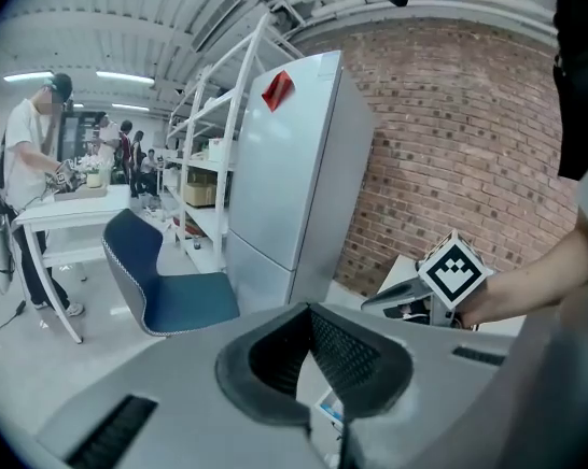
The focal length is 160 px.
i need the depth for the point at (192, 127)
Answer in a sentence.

The camera is 1230 mm from the point at (192, 127).

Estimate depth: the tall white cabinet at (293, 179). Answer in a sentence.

That's 560 mm.

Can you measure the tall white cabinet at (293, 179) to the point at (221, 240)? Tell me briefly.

~632 mm

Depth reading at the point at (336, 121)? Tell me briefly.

506 mm.

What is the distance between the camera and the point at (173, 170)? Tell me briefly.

About 2129 mm.

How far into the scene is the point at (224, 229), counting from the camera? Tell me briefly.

1020 mm.

